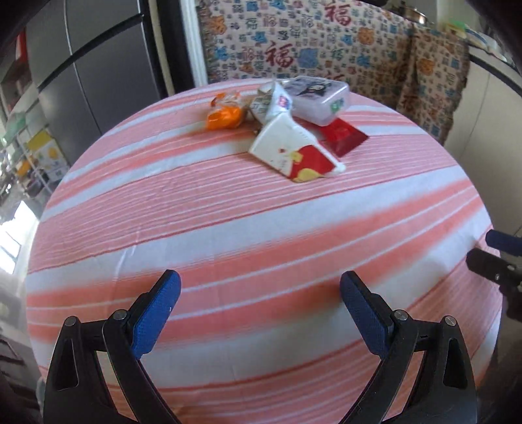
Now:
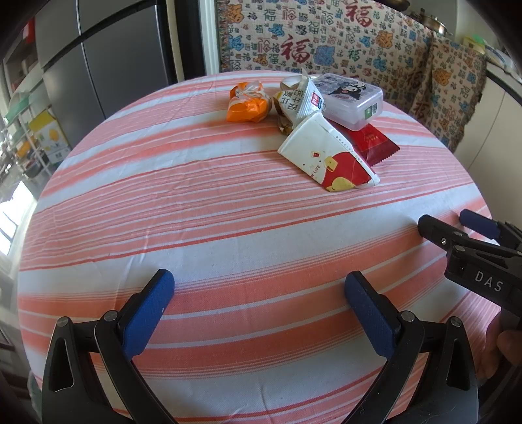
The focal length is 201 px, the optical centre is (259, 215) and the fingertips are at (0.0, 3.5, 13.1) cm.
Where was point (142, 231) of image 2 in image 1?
[134, 228]
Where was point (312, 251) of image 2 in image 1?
[276, 234]
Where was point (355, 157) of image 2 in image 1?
[318, 148]
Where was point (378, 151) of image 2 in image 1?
[348, 142]
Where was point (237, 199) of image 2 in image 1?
[213, 195]
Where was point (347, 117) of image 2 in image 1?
[315, 114]
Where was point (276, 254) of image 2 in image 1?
[244, 238]
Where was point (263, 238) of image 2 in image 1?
[234, 226]
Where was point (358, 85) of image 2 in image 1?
[324, 83]
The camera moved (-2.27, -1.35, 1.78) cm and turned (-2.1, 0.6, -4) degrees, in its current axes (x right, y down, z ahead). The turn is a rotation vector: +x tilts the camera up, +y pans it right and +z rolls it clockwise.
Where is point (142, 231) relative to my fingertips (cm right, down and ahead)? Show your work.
Match in image 1: (134, 228)
Lens distortion: too large to triangulate
Estimated depth: about 12.6 cm
Right of the camera: about -8.4 cm
Down from the camera: about 1.2 cm
Offset = (right, down, depth) - fingertips = (-8.4, 1.2, 12.6) - (0.0, 3.5, 13.1) = (-8.4, -2.3, -0.5) cm
If I closed now, would that point be between the fingertips? no
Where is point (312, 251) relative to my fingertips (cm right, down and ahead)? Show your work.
Match in image 1: (276, 234)
Lens distortion: small
With the camera's turn undone = (276, 234) rotated by (2.1, -0.6, 4) degrees = (273, 228)
Disparity in x = 273 - 312 = -39 px
Pixels from centre = 273 - 259 = 14 px
Depth = (focal length * move right - pixels from centre * move ahead) / disparity = (201 * (-2.27) - 14 * 1.78) / (-39) = (-456.27 - 24.92) / (-39) = -481.19 / (-39) = 12.3 cm
Right of the camera: about 3.4 cm
Down from the camera: about 2.3 cm
Offset = (right, down, depth) - fingertips = (3.4, 2.3, 12.3) - (0.0, 3.5, 13.1) = (3.4, -1.2, -0.8) cm
If I closed now, would that point be between the fingertips? maybe
